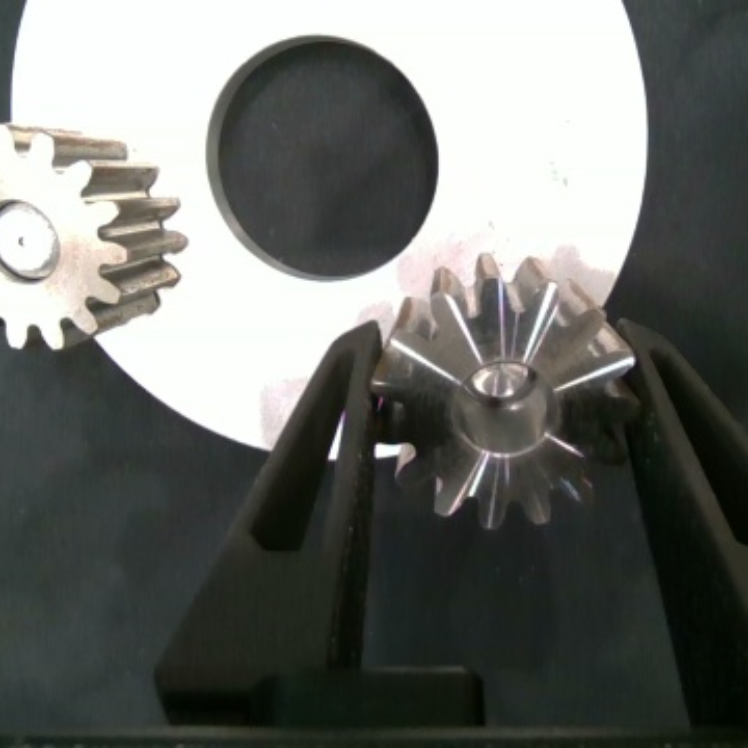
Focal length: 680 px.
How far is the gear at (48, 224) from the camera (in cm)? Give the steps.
Physical span ≈ 3.7 cm
Opposite edges: (37, 327), (59, 131)
Span in pixels = √((59 - 37)² + (327 - 131)²) = 197 px
Distance = focal length × physical span / span in pixels = 680 × 3.7 / 197 = 12.8 cm
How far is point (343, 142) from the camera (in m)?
0.152
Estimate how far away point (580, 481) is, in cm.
10.9
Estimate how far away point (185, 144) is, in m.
0.148
